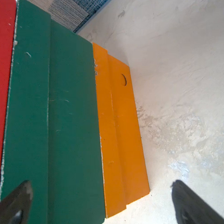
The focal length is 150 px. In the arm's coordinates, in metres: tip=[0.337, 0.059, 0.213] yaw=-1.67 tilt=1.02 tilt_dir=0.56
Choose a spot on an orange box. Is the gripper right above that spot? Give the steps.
Orange box: at (120, 134)
Going straight down, the gripper lands at: (194, 168)
Error right in the image ≈ -0.089 m
Error up in the image ≈ 0.048 m
Image right, in the arm's axes = (cos(yaw), sin(yaw)) = (cos(-1.67), sin(-1.67)) = (-0.099, -0.995)
Image up, in the arm's axes = (-sin(yaw), cos(yaw)) = (0.995, -0.099)
Move = error right · image right + error up · image up = -0.089 · (-0.099, -0.995) + 0.048 · (0.995, -0.099) = (0.057, 0.084) m
Target = tip + move = (0.337, 0.059) + (0.057, 0.084) = (0.394, 0.143) m
Distance to move = √(0.057² + 0.084²) = 0.102 m
Lined up (within 0.02 m)? 0.102 ≥ 0.02, so no
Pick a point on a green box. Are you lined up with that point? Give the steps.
Green box: at (52, 123)
Going straight down, the gripper lands at: (194, 168)
Error right in the image ≈ -0.085 m
Error up in the image ≈ 0.051 m
Image right, in the arm's axes = (cos(yaw), sin(yaw)) = (cos(-1.67), sin(-1.67)) = (-0.099, -0.995)
Image up, in the arm's axes = (-sin(yaw), cos(yaw)) = (0.995, -0.099)
Move = error right · image right + error up · image up = -0.085 · (-0.099, -0.995) + 0.051 · (0.995, -0.099) = (0.059, 0.080) m
Target = tip + move = (0.337, 0.059) + (0.059, 0.080) = (0.396, 0.139) m
Distance to move = √(0.059² + 0.080²) = 0.099 m
Lined up (within 0.02 m)? 0.099 ≥ 0.02, so no
